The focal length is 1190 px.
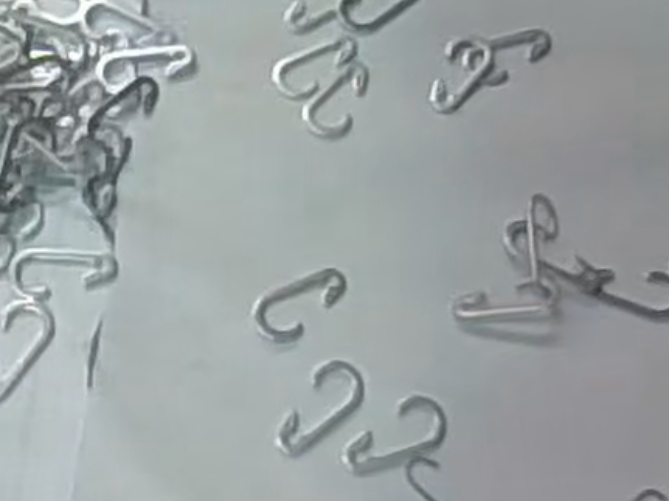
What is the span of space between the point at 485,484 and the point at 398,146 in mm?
126

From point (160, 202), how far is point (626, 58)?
191mm

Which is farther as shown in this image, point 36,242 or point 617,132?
point 617,132

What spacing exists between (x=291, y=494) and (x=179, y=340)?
64mm

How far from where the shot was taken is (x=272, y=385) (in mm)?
397

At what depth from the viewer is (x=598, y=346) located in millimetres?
417

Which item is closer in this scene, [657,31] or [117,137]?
[117,137]

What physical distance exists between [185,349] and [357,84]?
0.403 ft

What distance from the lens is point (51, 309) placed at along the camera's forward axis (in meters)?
0.397

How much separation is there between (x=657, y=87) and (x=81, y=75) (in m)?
0.220

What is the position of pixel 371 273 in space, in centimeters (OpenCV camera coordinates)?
(1.3, 0.8, 41.9)

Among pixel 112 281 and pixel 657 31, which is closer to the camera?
pixel 112 281

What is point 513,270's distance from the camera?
424mm

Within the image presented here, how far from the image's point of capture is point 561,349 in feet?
1.361

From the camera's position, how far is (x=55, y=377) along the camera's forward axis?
0.388 m

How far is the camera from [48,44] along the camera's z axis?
43.6cm

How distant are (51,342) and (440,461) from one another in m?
0.135

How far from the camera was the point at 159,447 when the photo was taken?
38.2 cm

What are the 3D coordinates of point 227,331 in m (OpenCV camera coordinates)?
(-0.036, 0.027, 0.402)

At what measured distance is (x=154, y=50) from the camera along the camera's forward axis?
442mm

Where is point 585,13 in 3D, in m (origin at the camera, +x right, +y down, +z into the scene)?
(0.098, -0.093, 0.478)
